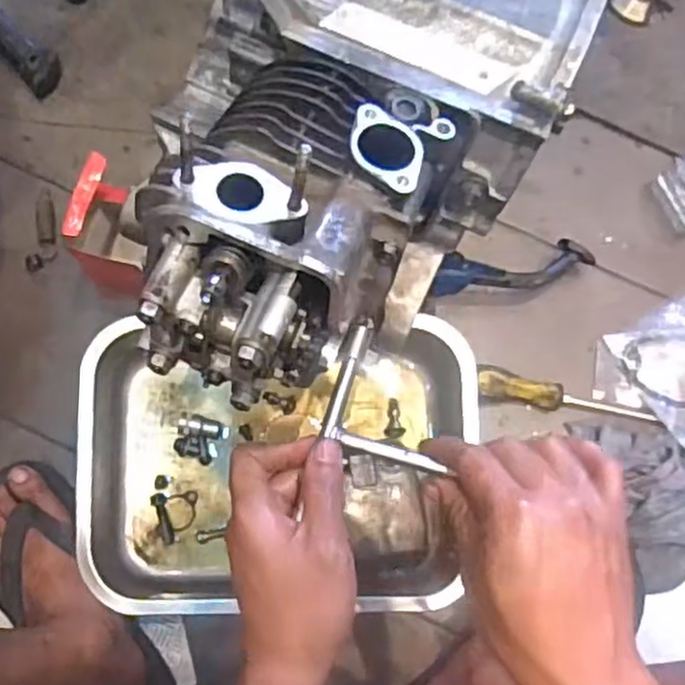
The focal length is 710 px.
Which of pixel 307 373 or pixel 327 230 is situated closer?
pixel 327 230

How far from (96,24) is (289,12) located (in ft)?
1.59

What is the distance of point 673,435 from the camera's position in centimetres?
69.2

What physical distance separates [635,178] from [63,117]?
0.59 meters

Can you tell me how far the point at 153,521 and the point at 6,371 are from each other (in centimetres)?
20.9

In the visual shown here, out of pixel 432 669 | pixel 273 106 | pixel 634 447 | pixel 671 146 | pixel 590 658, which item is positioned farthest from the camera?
pixel 671 146

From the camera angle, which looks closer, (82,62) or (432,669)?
(432,669)

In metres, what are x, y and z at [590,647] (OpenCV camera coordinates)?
(0.104, 0.129, 0.294)

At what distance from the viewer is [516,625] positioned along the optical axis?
0.30 metres

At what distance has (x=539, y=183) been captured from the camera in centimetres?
78.2

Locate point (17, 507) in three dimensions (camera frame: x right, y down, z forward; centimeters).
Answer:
(-29.3, 14.9, 61.0)

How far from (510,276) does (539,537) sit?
1.360ft

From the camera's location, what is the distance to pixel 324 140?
14.47 inches

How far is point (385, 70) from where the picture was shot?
1.282 feet

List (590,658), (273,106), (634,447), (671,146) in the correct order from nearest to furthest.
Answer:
(590,658)
(273,106)
(634,447)
(671,146)

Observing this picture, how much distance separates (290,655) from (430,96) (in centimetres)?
29.1

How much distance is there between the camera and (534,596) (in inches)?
11.90

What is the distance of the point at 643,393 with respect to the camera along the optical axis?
2.348ft

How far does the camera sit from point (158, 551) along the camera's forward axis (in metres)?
0.64

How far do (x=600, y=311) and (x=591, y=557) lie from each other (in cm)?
47.0

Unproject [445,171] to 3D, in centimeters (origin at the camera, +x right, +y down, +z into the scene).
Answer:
(5.7, -9.5, 42.4)

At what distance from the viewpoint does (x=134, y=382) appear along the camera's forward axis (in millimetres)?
671
